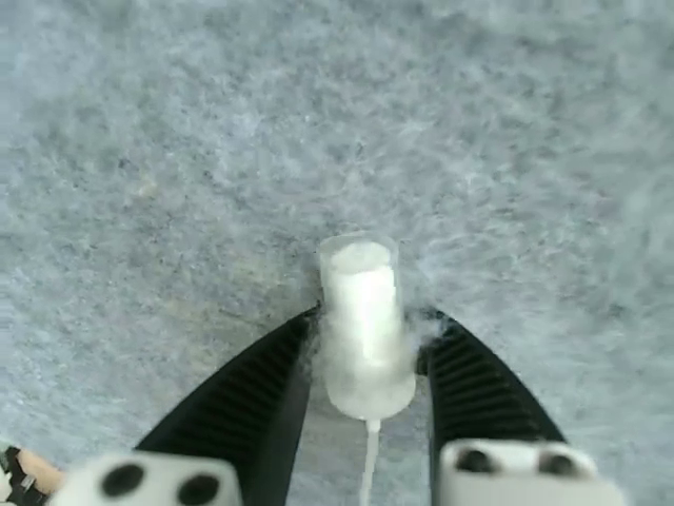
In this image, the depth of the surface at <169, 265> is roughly 129 mm.
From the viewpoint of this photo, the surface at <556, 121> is 99 mm away.
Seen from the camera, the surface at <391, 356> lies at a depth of 114 mm.
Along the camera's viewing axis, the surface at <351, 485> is 171 mm out.
